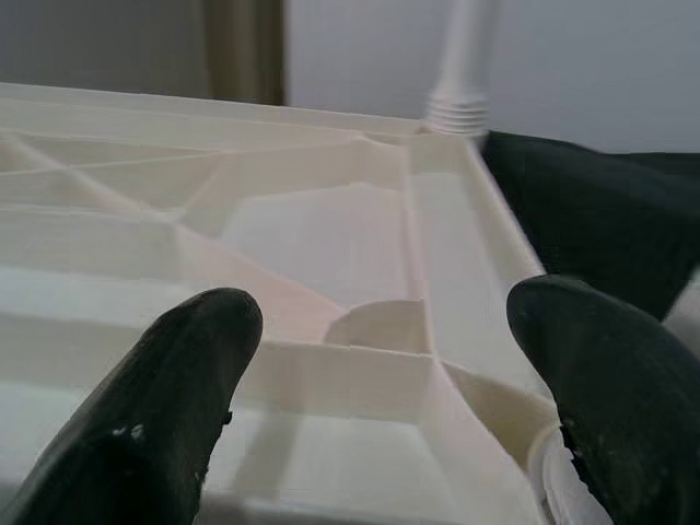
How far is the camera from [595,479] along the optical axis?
0.231ft

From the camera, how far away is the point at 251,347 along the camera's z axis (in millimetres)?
96

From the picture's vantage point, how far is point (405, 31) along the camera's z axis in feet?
1.414

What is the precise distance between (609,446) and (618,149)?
0.444 m

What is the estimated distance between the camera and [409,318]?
5.83 inches

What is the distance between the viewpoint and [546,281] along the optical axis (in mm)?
89

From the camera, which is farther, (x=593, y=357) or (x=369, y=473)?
(x=369, y=473)

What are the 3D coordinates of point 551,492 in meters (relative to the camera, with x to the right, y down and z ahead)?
(0.043, 0.051, 0.094)

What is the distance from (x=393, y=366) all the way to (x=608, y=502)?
67mm

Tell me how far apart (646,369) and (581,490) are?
4.1 centimetres

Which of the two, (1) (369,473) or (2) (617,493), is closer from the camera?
(2) (617,493)

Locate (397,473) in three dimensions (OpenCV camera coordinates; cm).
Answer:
(1.2, 5.6, 11.5)

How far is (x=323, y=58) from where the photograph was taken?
18.37 inches

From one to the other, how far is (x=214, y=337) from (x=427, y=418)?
0.074 meters

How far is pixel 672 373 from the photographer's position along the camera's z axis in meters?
0.062

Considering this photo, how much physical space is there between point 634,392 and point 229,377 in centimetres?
6.7

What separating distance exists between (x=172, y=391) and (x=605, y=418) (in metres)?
0.066

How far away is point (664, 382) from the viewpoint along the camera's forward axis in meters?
0.061

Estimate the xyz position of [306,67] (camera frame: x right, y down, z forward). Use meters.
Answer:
(-0.047, -0.204, 0.476)

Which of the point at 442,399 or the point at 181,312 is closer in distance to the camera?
the point at 181,312

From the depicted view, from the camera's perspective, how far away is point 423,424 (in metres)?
0.126
